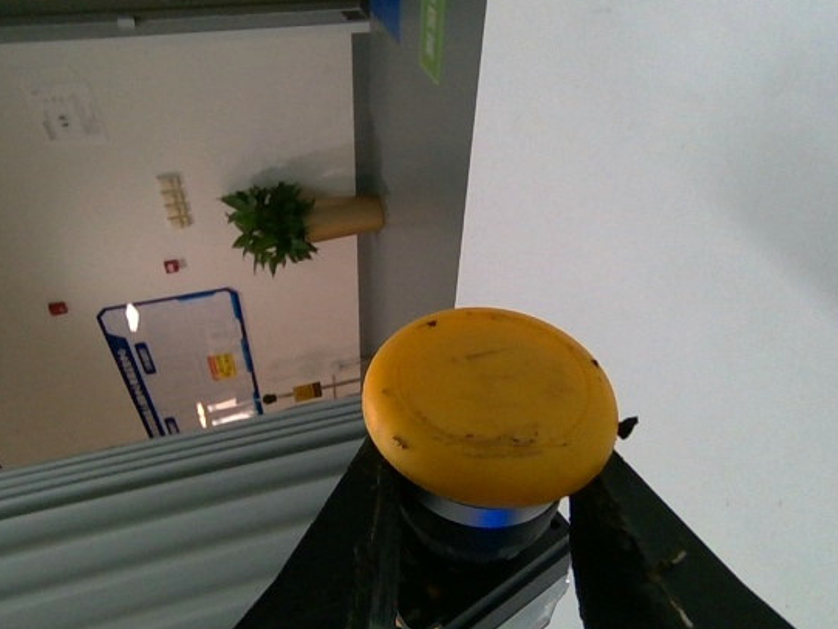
Measured across, the yellow button comes to thirty-four millimetres.
The camera sees the yellow button at a depth of eighty millimetres.
